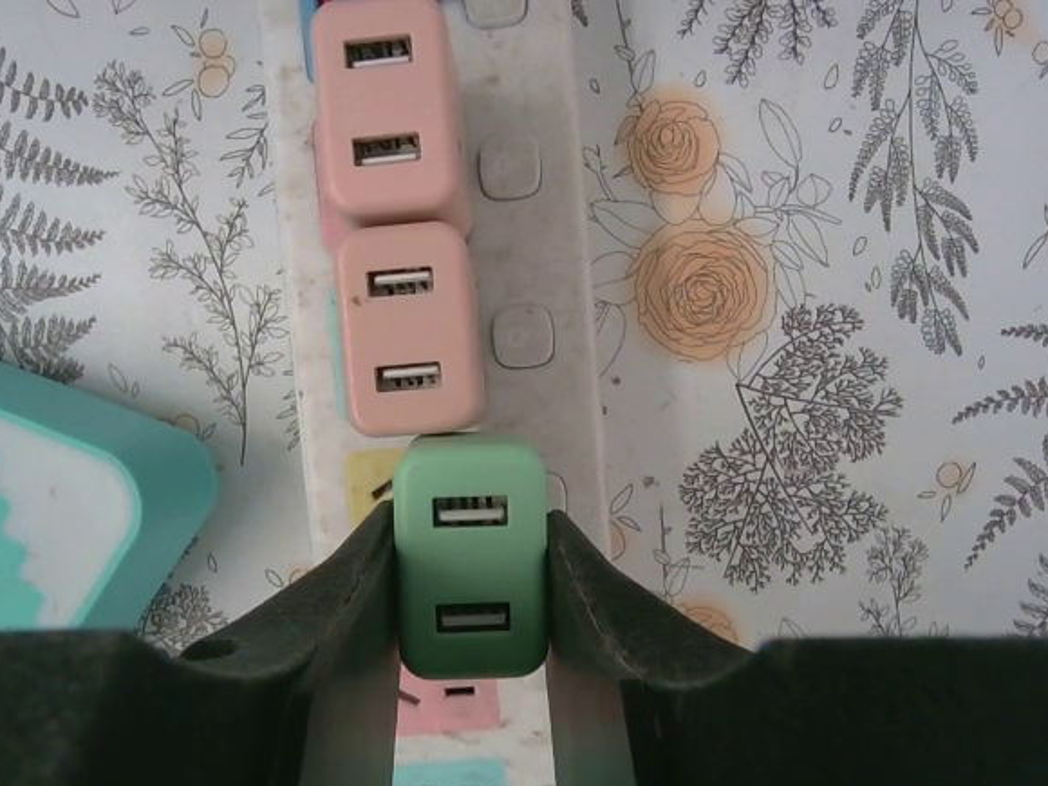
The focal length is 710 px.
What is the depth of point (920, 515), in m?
0.208
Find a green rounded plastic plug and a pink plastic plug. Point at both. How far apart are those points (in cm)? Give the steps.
Green rounded plastic plug: pixel (472, 582), depth ~ 11.7 cm
Pink plastic plug: pixel (405, 327), depth ~ 13.3 cm
Difference in the image plane ~ 4.6 cm
Depth difference = 13.3 - 11.7 = 1.6 cm
Straight-line distance = sqrt(difference in the image plane**2 + depth difference**2) = sqrt(4.6**2 + 1.6**2) = 4.9 cm
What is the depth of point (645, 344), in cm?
20.7
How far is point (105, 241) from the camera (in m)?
0.210
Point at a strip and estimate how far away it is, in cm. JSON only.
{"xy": [535, 270], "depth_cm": 17.6}
